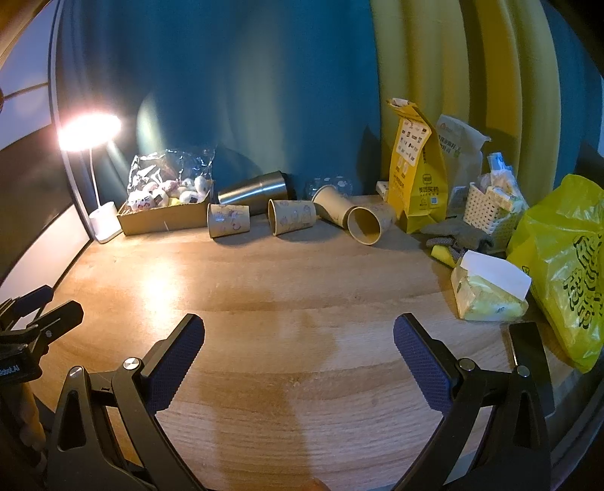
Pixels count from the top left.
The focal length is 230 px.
- How much distance separates the camera from pixel [197, 240]? Reply in plain English.
- The image puts pixel [197, 240] at a depth of 458 mm.
- Could you estimate how far pixel [191, 135] is from the camera? Reply in plain English.
- From the look of it, pixel [191, 135] is 477 mm from the camera.
- I need the depth offset of pixel [266, 103] relative to pixel [320, 366], please. Reply in plain English.
- With pixel [320, 366] set to zero depth, pixel [266, 103] sits at 210 mm.
- What's the distance from my viewpoint to pixel [285, 398]? Reply in plain English.
- Relative to the camera, pixel [285, 398] sits at a depth of 213 mm.
- Estimate how far from the lens pixel [357, 113] is. Reply in plain English.
- Along the camera's viewing axis, pixel [357, 113] is 485 mm out.
- I need the actual distance from pixel [266, 103] to pixel [285, 398], not the on-screen one. Reply in plain English.
- As the crow flies, pixel [266, 103] to pixel [285, 398] is 553 mm.
- Distance of pixel [450, 216] from the lens? Reply in plain English.
- Pixel [450, 216] is at a depth of 430 mm.
